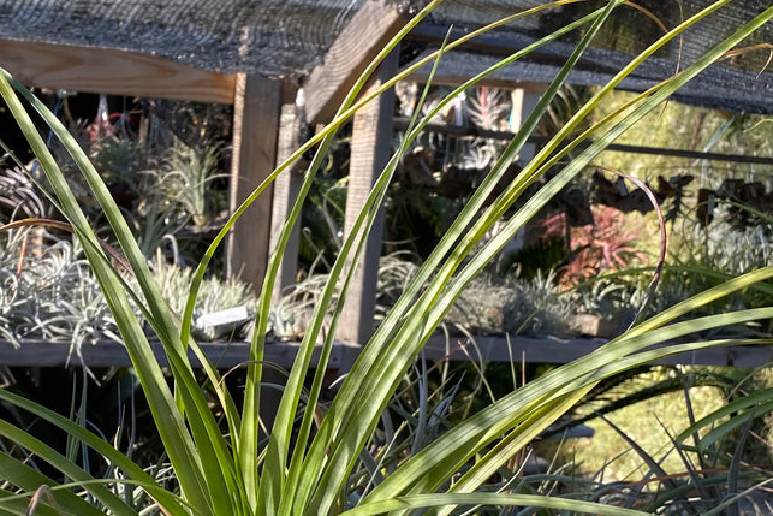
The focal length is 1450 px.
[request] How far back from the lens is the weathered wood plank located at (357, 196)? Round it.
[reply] Roughly 201 cm from the viewpoint.
